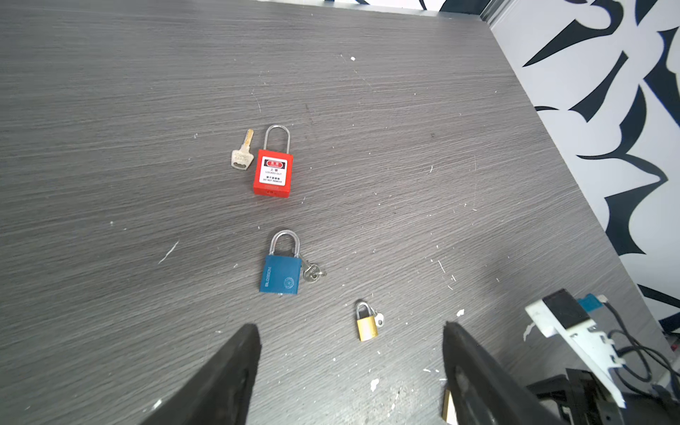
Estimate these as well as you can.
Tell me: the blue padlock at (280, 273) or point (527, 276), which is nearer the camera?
The blue padlock at (280, 273).

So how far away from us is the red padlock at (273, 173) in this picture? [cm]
About 26.8 cm.

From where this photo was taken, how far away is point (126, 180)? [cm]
About 24.0 cm.

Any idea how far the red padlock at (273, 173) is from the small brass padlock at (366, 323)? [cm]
About 18.6 cm.

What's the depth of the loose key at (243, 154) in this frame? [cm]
About 28.3 cm.

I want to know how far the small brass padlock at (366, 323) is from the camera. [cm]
About 25.7 cm.

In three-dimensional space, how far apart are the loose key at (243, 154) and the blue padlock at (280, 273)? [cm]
About 14.0 cm.

